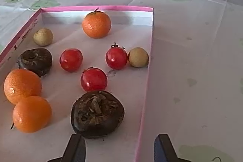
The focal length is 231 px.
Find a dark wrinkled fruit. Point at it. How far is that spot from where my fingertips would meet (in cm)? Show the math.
Where the fingertips would meet: at (121, 142), depth ≈ 12.9 cm
Dark wrinkled fruit: at (97, 113), depth ≈ 20.1 cm
Ahead = object depth − fingertip depth = 20.1 − 12.9 = 7.2 cm
Right of the fingertips ≈ -2.1 cm
Down from the fingertips ≈ -0.6 cm
Straight-line distance = √(ahead² + right² + down²) = √(7.2² + (-2.1)² + (-0.6)²) = 7.5 cm
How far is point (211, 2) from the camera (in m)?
0.396
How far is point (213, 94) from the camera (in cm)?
24.6
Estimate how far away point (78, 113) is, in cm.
20.3
